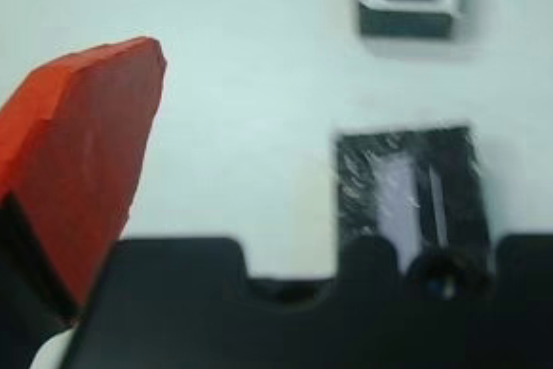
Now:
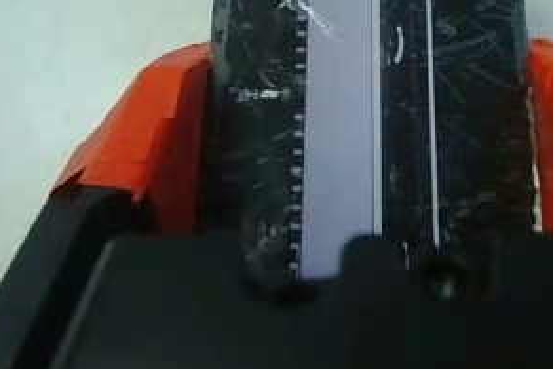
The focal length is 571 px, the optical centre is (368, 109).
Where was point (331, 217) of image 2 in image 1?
[462, 42]
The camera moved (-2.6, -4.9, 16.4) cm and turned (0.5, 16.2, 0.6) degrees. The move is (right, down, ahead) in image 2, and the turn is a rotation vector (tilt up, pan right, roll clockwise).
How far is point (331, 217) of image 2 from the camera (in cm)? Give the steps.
Same point in image 1: (462, 42)
Lens distortion: small
With the camera's turn undone = (462, 42) rotated by (-0.5, -16.2, -0.6) degrees = (299, 47)
Shift in y = 47 − 217 = -170 px
Pixels from centre = 47 − 109 = -62 px
Depth = (focal length × move down − pixels from centre × move ahead) / shift = (571 × (-4.9) − (-62) × 16.4) / (-170) = (-2797.9 − (-1016.8)) / (-170) = -1781.1 / (-170) = 10.5 cm
